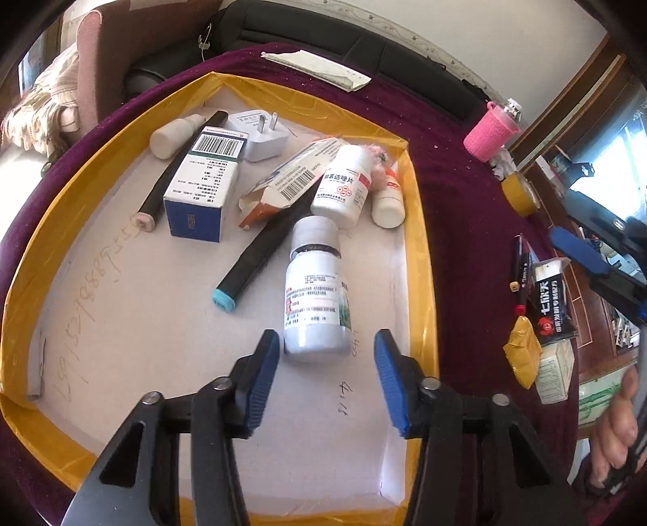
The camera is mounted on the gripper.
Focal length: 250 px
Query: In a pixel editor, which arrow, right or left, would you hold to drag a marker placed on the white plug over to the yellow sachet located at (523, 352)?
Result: right
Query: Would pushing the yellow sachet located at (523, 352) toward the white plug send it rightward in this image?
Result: no
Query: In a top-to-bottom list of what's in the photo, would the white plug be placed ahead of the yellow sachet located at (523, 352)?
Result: yes
